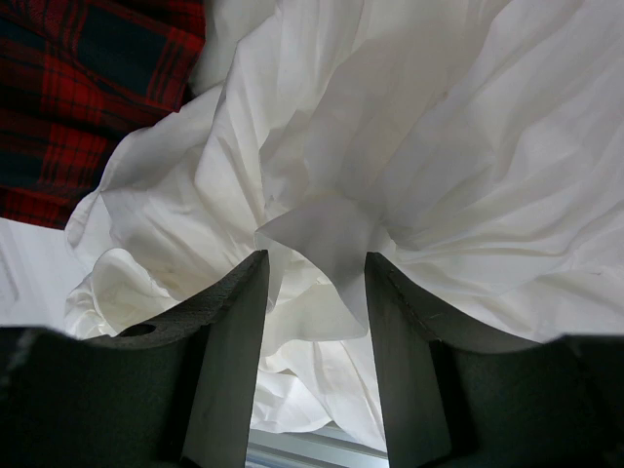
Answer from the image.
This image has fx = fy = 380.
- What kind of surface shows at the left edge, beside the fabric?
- A plain, pale, whitish surface shows there.
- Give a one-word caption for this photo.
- Fabric
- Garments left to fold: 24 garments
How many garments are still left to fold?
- 24 garments
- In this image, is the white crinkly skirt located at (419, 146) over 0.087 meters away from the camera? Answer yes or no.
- yes
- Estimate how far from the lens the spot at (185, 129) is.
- 0.274 meters
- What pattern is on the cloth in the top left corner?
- Red and dark green plaid
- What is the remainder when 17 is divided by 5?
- The remainder is 2.
